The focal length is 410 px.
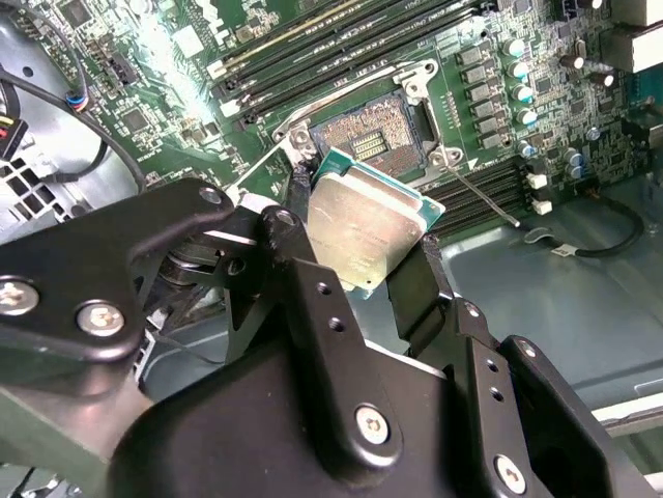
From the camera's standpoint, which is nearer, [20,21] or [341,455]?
[341,455]

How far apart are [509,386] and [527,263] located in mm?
186

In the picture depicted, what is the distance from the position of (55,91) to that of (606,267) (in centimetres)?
33.6

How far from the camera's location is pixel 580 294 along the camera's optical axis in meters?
0.222

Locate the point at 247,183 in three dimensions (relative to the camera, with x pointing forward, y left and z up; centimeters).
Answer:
(26.5, 5.4, 4.1)

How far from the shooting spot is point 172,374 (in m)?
0.314

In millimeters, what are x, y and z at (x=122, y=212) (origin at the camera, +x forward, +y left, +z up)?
(85, 43, 7)

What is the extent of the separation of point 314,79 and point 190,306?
204mm

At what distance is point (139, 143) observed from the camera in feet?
0.822

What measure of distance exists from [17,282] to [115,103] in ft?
0.700

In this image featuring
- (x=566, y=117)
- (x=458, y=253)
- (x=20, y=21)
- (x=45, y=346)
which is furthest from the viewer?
(x=458, y=253)

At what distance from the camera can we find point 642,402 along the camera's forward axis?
0.159 metres

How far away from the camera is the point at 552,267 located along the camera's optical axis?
0.244 m

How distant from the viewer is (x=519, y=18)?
0.216m

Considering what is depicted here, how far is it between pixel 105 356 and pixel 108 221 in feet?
0.108

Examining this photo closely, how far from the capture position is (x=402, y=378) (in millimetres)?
85

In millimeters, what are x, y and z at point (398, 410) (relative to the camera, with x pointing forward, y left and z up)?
(77, -13, -31)

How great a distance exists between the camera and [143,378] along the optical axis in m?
0.324

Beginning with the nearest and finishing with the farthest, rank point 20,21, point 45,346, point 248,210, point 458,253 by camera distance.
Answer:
1. point 45,346
2. point 248,210
3. point 20,21
4. point 458,253

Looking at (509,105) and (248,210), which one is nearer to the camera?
(248,210)

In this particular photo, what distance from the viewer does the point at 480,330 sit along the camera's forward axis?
114 mm

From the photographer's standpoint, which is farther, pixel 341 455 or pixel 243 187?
pixel 243 187

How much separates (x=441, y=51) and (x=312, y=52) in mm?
71
